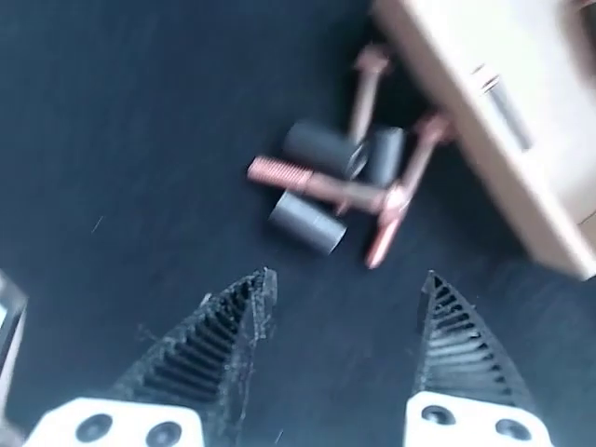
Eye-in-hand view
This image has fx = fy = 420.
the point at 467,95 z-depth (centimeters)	17
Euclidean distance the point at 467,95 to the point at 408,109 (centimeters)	4
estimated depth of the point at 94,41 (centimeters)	21
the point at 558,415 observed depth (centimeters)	23
